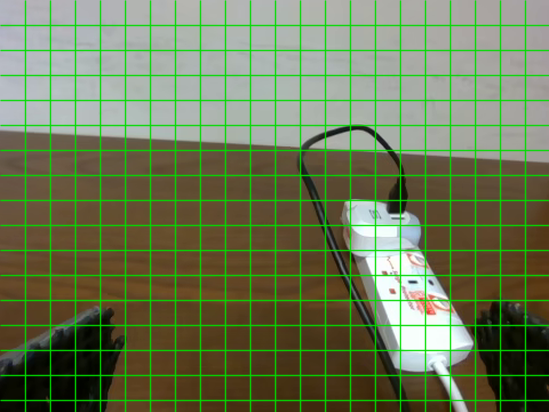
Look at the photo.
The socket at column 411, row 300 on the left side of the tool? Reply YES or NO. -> NO
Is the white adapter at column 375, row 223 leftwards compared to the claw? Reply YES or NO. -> NO
